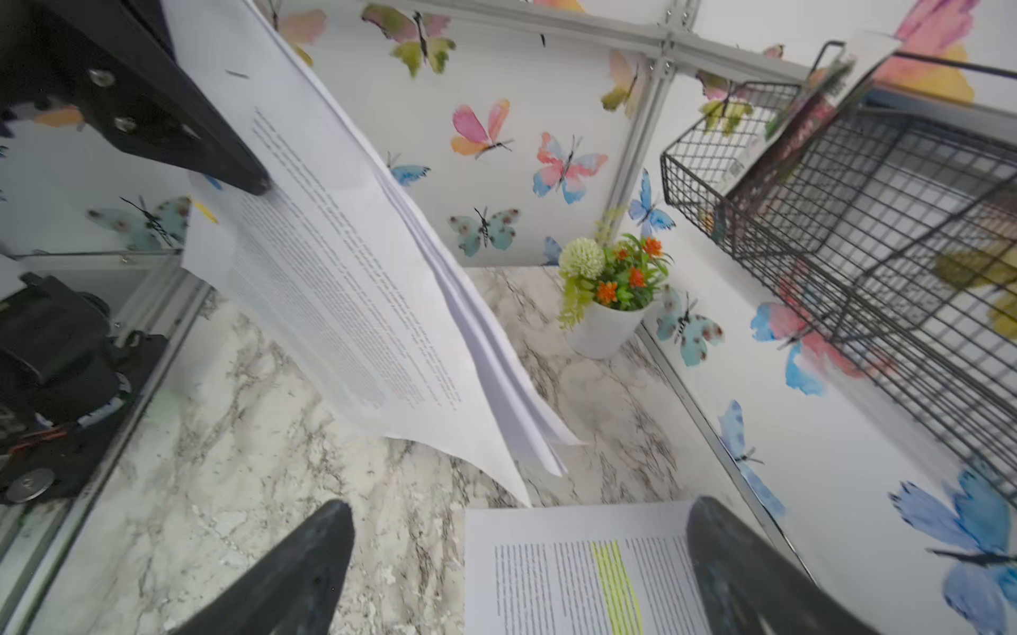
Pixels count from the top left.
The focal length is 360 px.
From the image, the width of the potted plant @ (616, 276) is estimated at 13.1 centimetres.
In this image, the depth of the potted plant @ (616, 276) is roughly 49.8 centimetres.
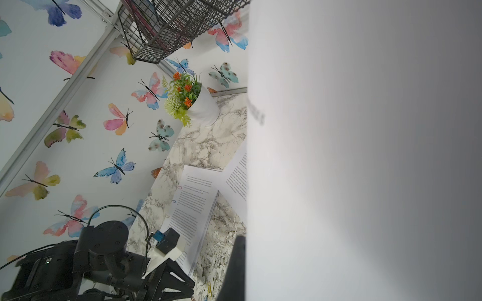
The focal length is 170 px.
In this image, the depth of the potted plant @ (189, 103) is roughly 56.4 centimetres.
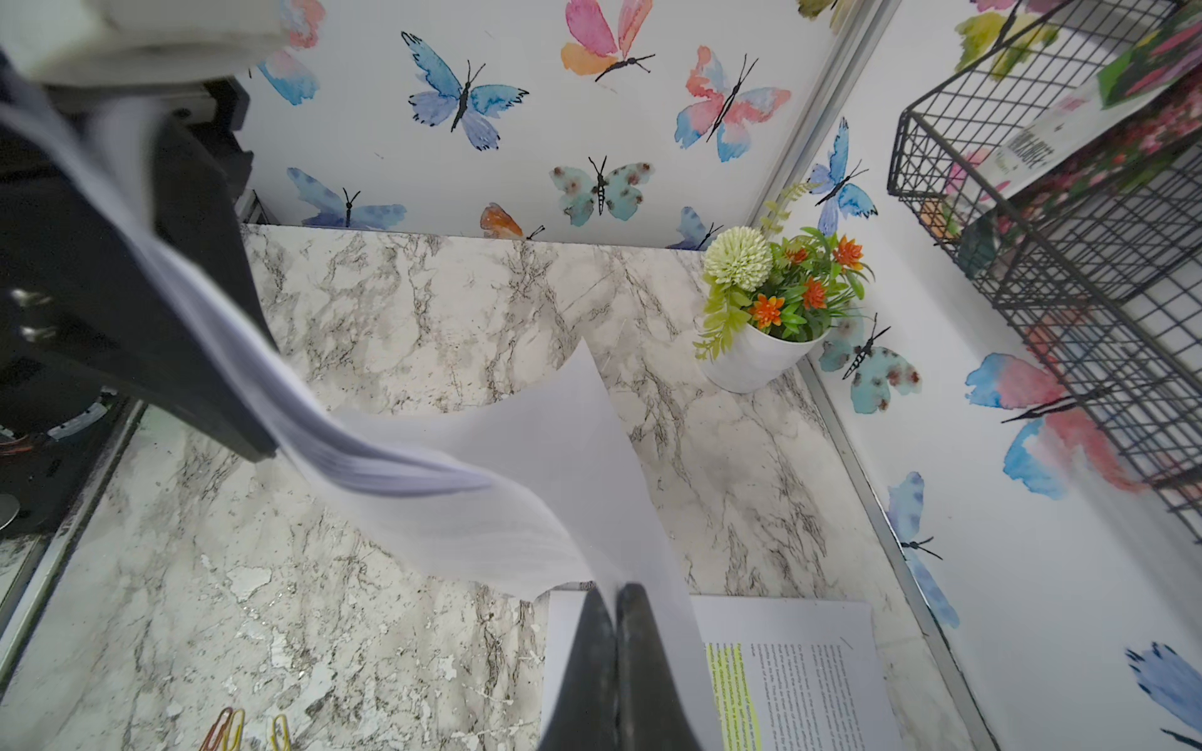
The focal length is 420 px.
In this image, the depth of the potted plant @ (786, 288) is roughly 41.5 centimetres.
